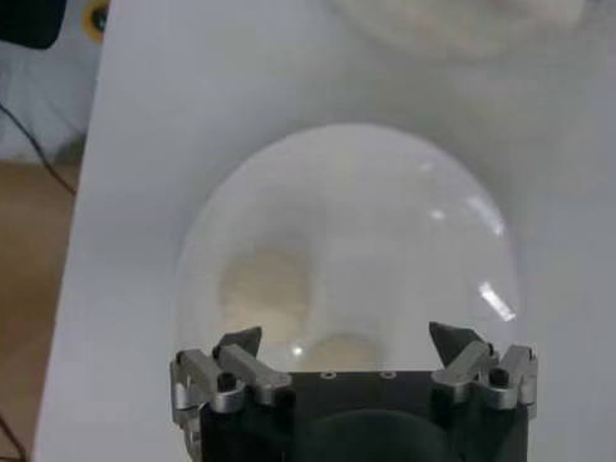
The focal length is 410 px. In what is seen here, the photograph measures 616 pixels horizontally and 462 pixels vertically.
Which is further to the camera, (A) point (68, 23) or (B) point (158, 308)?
(A) point (68, 23)

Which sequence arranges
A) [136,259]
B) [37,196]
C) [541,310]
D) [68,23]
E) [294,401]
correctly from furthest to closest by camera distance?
[37,196] > [68,23] > [541,310] > [136,259] > [294,401]

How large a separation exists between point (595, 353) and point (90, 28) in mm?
979

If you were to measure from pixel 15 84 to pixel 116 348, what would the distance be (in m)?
0.705

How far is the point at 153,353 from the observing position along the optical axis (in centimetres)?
35.7

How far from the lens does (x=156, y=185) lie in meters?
0.351

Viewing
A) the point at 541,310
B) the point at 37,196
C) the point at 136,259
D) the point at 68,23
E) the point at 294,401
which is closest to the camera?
the point at 294,401

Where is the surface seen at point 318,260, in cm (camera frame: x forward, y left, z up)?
(37.3, -0.9, -2.7)

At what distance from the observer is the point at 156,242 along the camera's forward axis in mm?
353

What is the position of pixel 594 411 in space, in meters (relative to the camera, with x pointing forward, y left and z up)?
(0.438, -0.320, -0.201)

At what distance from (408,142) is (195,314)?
0.761 feet

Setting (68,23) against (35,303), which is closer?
(68,23)

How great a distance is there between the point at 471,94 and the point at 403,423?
35.0cm

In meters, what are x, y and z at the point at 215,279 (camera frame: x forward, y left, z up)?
(0.351, 0.077, -0.041)

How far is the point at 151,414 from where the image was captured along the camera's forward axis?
360mm

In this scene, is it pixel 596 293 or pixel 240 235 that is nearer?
pixel 240 235

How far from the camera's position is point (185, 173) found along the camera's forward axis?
35.4 cm

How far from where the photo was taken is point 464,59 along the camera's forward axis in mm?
390

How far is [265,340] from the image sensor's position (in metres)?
0.369

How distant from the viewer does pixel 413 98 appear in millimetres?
384

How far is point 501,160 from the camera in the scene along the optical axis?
15.80 inches

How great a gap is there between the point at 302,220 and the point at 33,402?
1052mm
